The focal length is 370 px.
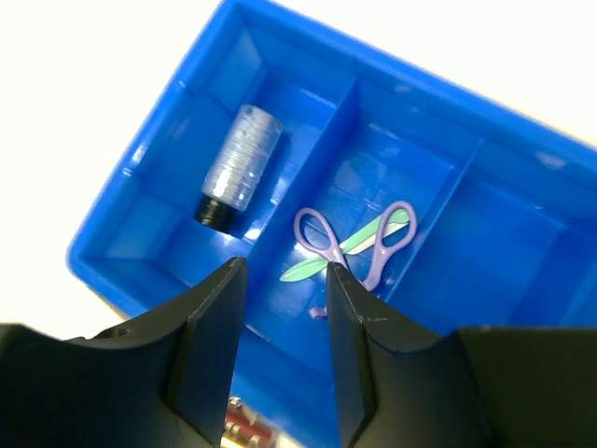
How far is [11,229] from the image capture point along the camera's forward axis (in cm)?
32.6

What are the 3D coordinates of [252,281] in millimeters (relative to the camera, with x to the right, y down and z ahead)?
(-33, 38, 261)

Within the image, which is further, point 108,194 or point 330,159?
point 330,159

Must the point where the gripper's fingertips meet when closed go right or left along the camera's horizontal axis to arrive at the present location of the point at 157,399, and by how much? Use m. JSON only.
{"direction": "left", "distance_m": 0.018}

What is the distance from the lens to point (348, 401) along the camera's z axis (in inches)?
3.27

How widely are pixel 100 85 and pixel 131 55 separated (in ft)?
0.128

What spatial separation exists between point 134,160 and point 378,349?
20.0 cm

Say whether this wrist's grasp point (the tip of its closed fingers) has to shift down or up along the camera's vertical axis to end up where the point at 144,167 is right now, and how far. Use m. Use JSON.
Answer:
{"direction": "up", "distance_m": 0.053}

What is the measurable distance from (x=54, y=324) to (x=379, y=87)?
316mm

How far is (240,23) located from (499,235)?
22.1 cm

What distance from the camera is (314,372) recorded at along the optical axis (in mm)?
258

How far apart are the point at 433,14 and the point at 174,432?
31.9cm

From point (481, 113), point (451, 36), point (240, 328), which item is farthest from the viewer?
point (451, 36)

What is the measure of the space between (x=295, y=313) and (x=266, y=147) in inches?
4.77

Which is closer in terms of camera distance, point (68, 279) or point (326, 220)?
point (326, 220)

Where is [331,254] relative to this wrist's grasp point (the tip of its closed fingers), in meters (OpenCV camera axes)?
(0.029, 0.002, 0.110)

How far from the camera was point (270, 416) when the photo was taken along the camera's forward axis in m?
0.183

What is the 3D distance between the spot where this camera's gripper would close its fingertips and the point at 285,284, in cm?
12.4

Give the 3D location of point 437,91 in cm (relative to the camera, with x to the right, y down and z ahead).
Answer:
(7.1, -7.0, 18.8)

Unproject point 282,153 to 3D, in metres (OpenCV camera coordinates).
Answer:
(-0.013, -0.057, 0.283)

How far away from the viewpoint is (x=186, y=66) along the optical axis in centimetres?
21.8

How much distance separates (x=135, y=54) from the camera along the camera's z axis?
32.5cm

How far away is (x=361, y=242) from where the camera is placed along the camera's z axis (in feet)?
0.852

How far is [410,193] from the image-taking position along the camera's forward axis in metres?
0.262

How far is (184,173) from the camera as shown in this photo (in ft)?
0.854

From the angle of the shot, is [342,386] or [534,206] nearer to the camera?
[342,386]

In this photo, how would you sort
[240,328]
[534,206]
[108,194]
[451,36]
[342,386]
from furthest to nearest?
1. [451,36]
2. [534,206]
3. [108,194]
4. [240,328]
5. [342,386]
